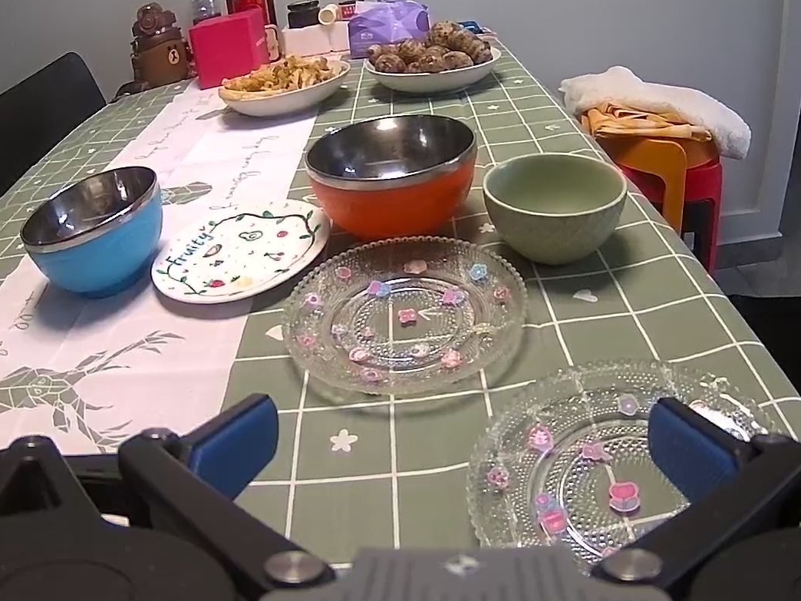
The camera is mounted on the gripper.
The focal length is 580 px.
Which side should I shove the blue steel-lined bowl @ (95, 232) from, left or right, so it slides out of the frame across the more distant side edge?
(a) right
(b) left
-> (b)
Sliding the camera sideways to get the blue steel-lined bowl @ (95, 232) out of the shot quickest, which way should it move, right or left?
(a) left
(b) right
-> (b)
